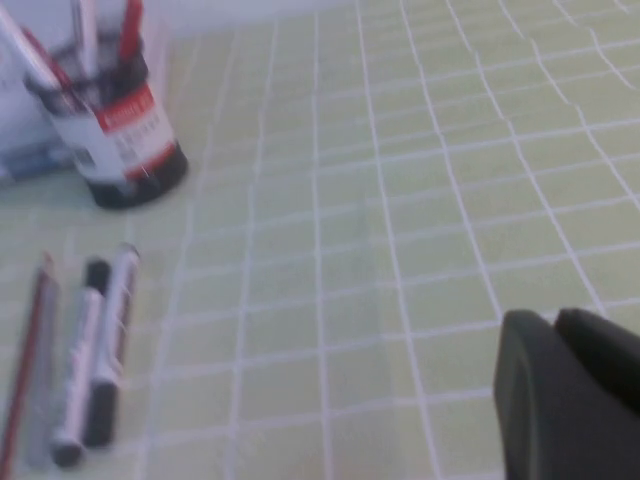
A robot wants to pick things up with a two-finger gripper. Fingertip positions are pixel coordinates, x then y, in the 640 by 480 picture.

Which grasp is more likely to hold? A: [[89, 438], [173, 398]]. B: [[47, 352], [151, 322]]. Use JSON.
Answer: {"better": "B", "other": "slips"}

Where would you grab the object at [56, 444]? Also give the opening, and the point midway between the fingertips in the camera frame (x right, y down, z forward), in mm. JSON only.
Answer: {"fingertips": [[63, 345], [137, 329]], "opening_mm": 48, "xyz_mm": [-130, 56, 373]}

